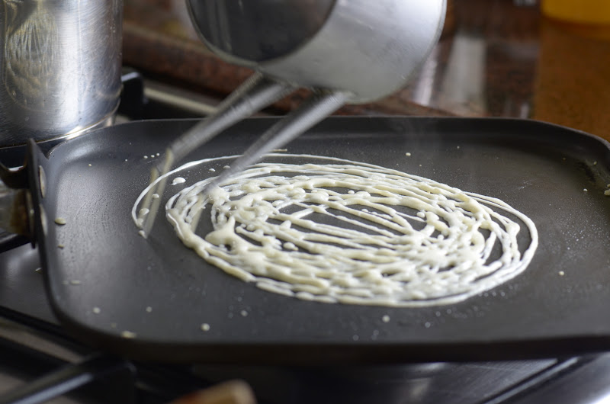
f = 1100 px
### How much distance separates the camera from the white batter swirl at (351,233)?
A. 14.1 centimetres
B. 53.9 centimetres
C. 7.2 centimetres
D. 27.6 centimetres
B

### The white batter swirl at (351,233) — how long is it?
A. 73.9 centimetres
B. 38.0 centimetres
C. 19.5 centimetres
C

